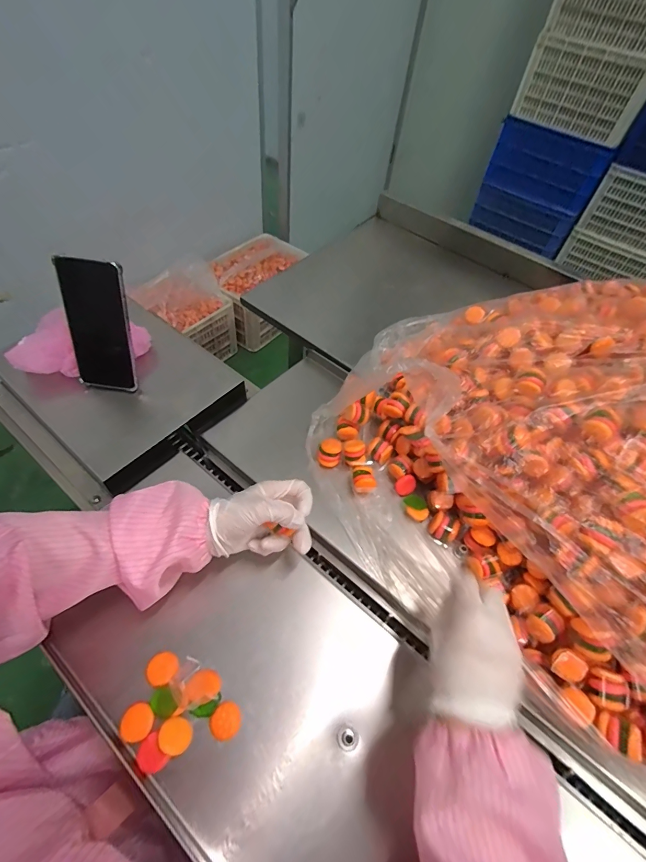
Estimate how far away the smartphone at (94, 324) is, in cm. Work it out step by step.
Opposite edges: (86, 259), (105, 389)
Physical span parallel to the image plane ~ 17.1 cm
Span in pixels = sqrt((105 - 86)**2 + (389 - 259)**2) = 131 px
Focal length ~ 380 px
Distance = focal length * physical span / span in pixels = 380 * 17.1 / 131 = 49.6 cm
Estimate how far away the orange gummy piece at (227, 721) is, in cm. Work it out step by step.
Opposite edges: (225, 700), (225, 741)
Physical span parallel to the image plane ~ 3.8 cm
Span in pixels = 741 - 700 = 41 px
Distance = focal length * physical span / span in pixels = 380 * 3.8 / 41 = 35.2 cm
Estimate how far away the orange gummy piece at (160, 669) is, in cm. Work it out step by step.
Opposite edges: (162, 651), (162, 686)
Physical span parallel to the image plane ~ 3.5 cm
Span in pixels = 686 - 651 = 35 px
Distance = focal length * physical span / span in pixels = 380 * 3.5 / 35 = 38.0 cm
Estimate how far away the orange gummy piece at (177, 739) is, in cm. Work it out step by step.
Opposite edges: (174, 716), (174, 757)
Physical span parallel to the image plane ~ 3.7 cm
Span in pixels = 757 - 716 = 41 px
Distance = focal length * physical span / span in pixels = 380 * 3.7 / 41 = 34.3 cm
